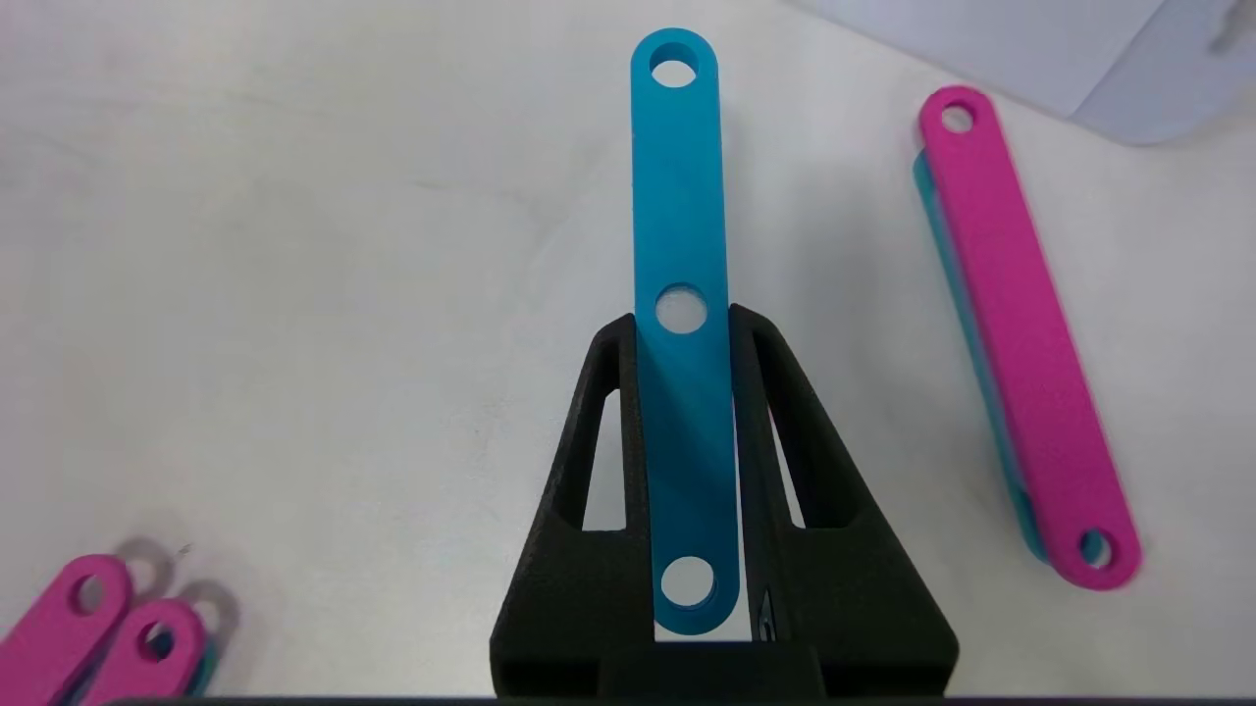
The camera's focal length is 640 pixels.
the pink bar @ [1035, 366] estimated length (millimetres) ... 131
grip width for the pink bar @ [1035, 366] (millimetres) ... 21
the pink bar @ [1035, 366] distance from viewpoint (millimetres) ... 156
